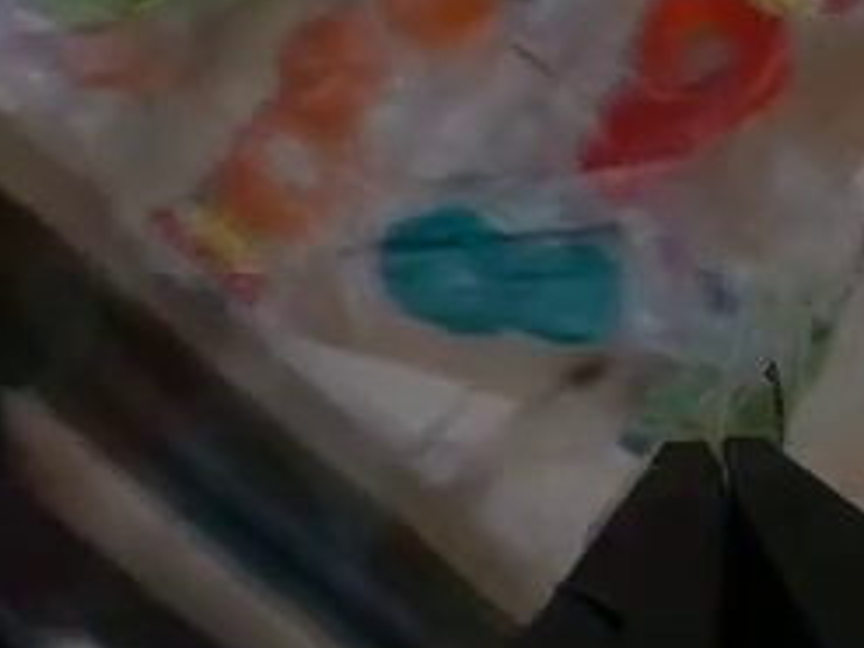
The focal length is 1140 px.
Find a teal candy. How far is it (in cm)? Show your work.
Location: (484, 281)
Edges: (378, 262), (621, 288)
Size in pixels = √((621 − 378)² + (288 − 262)²) = 244 px
Real size ≈ 4.8 cm
Distance from the camera = focal length × real size ÷ size in pixels = 1140 × 4.8 ÷ 244 = 22.4 cm
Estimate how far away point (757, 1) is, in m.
0.195
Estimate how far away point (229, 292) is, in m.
0.226
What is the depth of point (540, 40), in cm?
20.3
